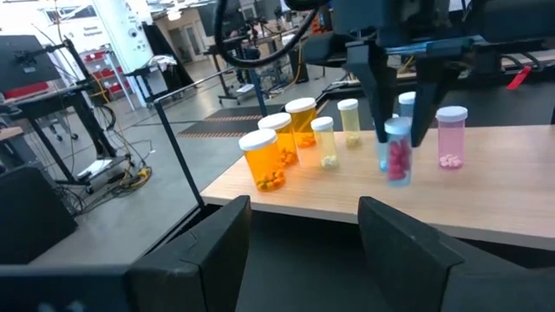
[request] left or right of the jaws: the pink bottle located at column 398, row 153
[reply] right
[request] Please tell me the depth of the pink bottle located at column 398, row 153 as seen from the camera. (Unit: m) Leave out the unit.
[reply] 0.256
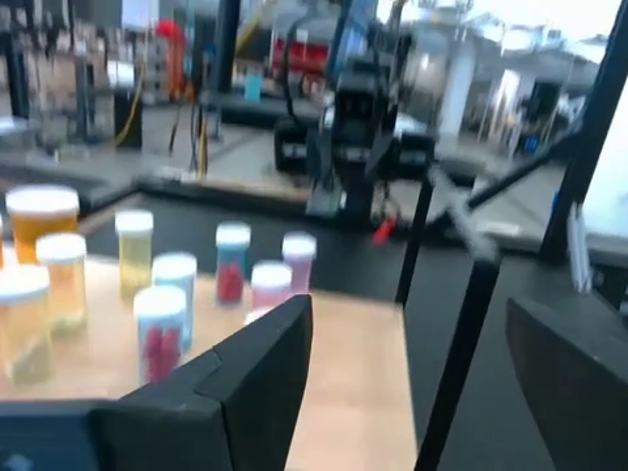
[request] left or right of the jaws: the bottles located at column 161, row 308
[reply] left
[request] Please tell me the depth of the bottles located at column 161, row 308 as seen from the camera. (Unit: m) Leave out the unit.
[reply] 0.232
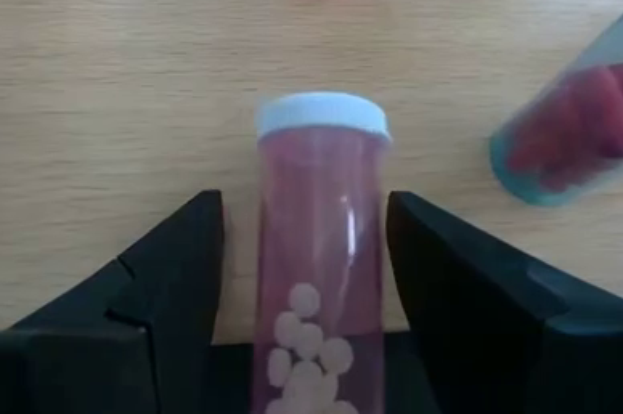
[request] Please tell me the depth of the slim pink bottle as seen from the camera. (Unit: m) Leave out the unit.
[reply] 0.092
